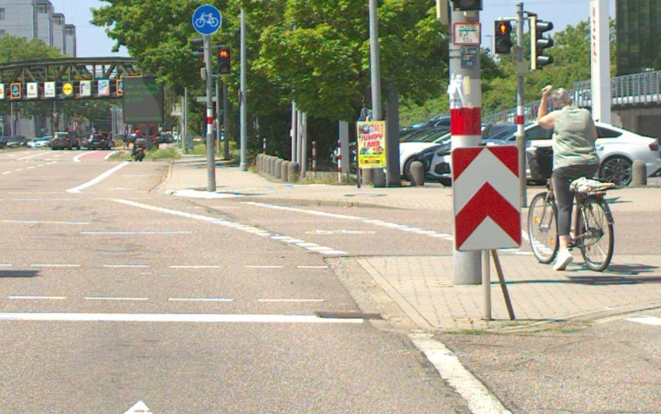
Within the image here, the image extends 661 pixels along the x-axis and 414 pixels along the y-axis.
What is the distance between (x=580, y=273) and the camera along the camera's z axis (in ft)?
74.6

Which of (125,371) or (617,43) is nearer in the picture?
(125,371)

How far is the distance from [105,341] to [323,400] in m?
3.52

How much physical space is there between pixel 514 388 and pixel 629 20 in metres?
44.0

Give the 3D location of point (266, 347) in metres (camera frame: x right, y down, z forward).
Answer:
(-0.43, 0.92, 15.87)

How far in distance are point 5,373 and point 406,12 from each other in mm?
35068

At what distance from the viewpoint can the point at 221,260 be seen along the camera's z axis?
2455 cm

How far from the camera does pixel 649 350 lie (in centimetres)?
1605

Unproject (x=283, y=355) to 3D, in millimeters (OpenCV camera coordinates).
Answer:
(-303, 947, 15372)

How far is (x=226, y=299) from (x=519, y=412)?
7156 mm

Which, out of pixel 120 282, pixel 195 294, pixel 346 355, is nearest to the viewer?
pixel 346 355

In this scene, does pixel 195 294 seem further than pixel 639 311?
Yes

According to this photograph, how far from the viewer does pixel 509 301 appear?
19320 mm

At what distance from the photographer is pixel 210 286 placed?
69.1 ft

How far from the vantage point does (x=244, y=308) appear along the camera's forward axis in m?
18.9

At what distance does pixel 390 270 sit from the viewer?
2335 centimetres

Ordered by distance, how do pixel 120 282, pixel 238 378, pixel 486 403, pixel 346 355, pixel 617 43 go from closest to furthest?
pixel 486 403, pixel 238 378, pixel 346 355, pixel 120 282, pixel 617 43

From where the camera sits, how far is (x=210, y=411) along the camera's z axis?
12564mm

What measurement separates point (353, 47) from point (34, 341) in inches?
1243

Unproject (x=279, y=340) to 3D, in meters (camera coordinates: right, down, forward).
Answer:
(-0.35, 0.91, 16.50)

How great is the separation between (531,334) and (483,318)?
0.81 metres

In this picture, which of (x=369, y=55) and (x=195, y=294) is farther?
(x=369, y=55)

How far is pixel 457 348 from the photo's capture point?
52.2 ft
